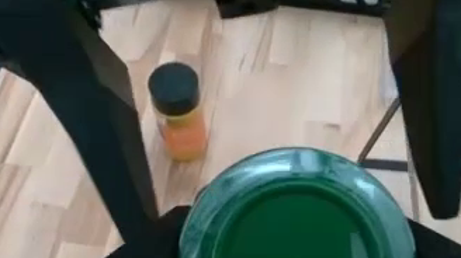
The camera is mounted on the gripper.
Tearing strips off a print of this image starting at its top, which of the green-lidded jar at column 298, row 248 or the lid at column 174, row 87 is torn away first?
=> the lid
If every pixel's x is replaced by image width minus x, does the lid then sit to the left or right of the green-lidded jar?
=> right
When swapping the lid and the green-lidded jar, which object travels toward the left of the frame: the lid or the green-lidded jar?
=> the green-lidded jar
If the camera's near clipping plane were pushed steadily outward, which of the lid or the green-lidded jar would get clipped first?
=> the green-lidded jar
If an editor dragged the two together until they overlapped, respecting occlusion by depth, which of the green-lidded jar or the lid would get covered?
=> the lid
